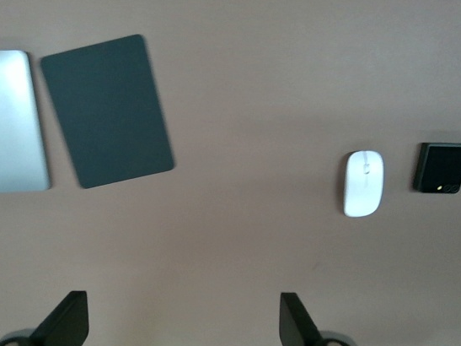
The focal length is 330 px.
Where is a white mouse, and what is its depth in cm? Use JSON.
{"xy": [363, 190], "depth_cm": 52.9}
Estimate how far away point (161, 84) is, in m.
0.49
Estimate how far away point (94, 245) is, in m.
0.56
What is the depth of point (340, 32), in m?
0.48
